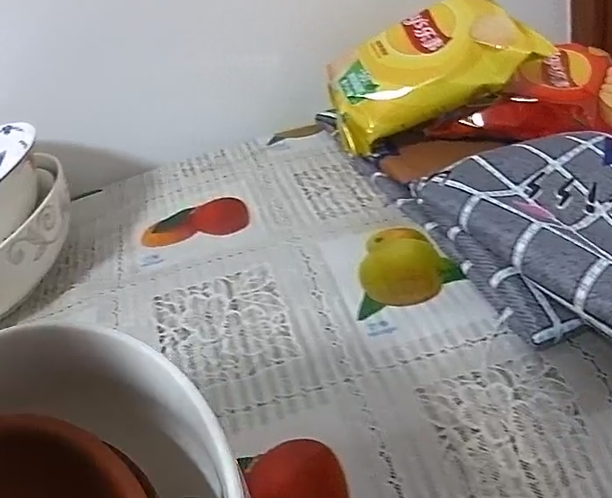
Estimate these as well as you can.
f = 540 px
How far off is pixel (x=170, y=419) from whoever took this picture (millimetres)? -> 116 mm
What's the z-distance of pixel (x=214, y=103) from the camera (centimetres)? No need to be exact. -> 50 cm
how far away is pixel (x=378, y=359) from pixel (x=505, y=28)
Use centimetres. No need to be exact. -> 28 cm
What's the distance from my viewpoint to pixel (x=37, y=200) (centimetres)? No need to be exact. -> 37 cm
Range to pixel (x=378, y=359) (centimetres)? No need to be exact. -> 28 cm
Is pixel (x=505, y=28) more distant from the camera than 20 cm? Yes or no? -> Yes
